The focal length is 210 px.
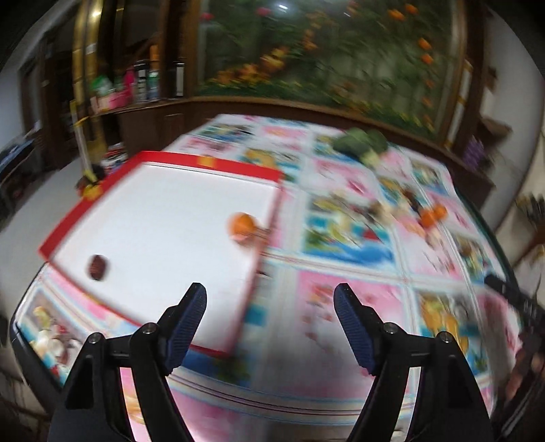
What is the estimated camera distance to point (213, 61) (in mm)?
1030

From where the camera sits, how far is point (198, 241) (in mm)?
216

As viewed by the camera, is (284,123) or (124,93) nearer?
(284,123)

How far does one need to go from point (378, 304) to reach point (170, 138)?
1549mm

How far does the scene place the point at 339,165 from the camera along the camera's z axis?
0.415 meters

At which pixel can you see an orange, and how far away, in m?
(240,224), 0.207 m

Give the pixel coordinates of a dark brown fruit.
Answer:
[97,267]

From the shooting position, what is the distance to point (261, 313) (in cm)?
17.2

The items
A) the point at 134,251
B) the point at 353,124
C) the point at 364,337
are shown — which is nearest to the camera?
the point at 364,337

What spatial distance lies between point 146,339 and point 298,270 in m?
0.167

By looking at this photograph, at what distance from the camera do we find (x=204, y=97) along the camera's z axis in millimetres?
1137

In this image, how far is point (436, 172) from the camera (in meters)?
0.466

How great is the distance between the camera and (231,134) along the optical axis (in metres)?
0.488

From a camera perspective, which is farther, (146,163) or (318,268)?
(146,163)

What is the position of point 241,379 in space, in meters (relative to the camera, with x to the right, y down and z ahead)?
(-0.021, 0.112, 0.128)

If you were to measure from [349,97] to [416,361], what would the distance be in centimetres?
140.3

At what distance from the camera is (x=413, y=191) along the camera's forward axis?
0.382 metres

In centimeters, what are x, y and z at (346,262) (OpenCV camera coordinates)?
(8.5, 3.6, 22.3)

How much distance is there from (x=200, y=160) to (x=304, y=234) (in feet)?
0.656
